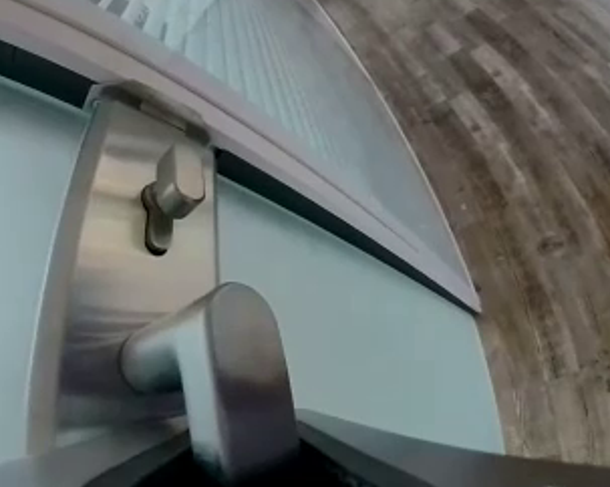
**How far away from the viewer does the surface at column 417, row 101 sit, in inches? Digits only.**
48.6

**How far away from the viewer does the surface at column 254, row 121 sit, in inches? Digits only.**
8.1

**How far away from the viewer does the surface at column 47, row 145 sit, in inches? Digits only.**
4.2

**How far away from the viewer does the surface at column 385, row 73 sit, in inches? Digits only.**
54.5

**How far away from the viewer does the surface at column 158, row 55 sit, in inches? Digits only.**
5.9

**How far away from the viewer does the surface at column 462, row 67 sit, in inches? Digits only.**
45.3

